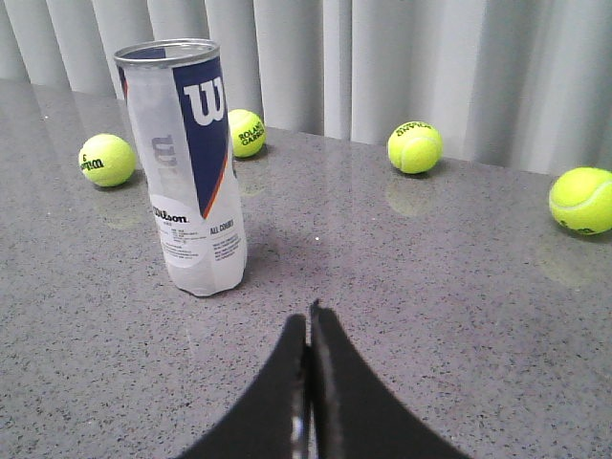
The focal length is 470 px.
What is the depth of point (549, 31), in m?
0.566
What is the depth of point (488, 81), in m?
0.606
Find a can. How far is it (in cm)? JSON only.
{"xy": [170, 76], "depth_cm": 30.8}
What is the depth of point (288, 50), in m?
0.725
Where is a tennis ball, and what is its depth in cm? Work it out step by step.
Position in the image: (580, 193)
Opposite edges: (580, 167), (580, 232)
Apparent size = 232 − 167 = 65 px
Actual size ≈ 6.5 cm
Distance = focal length × actual size / apparent size = 470 × 6.5 / 65 = 47.0 cm
